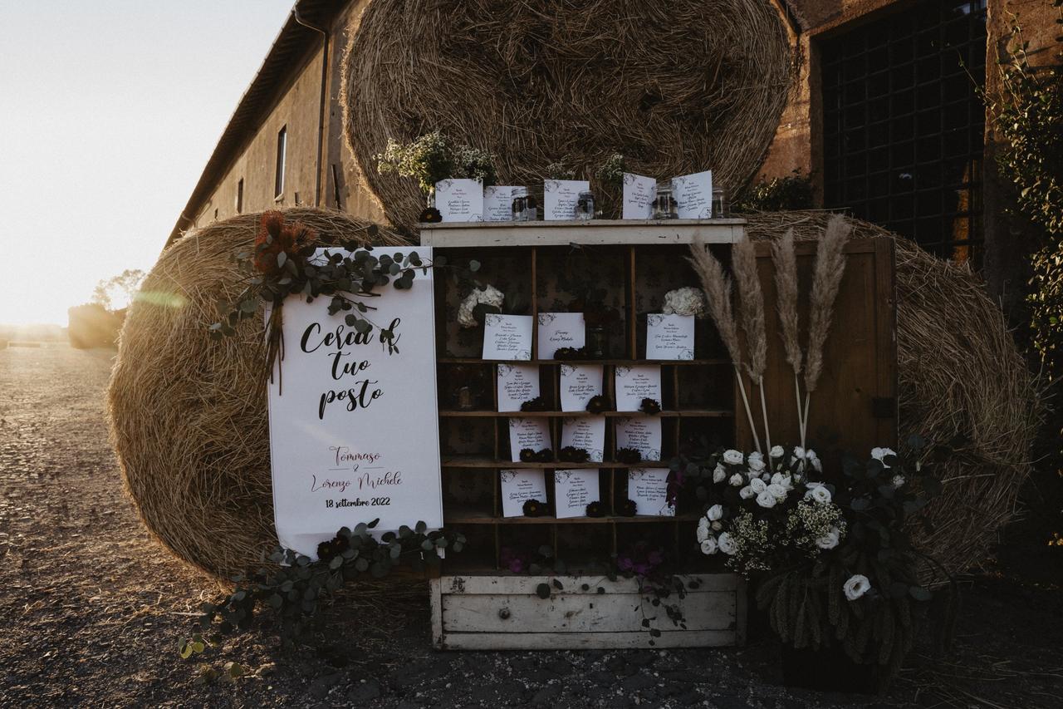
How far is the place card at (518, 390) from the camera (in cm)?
298.8
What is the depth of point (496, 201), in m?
3.100
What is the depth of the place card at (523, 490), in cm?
300.4
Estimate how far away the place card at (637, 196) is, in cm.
305.3
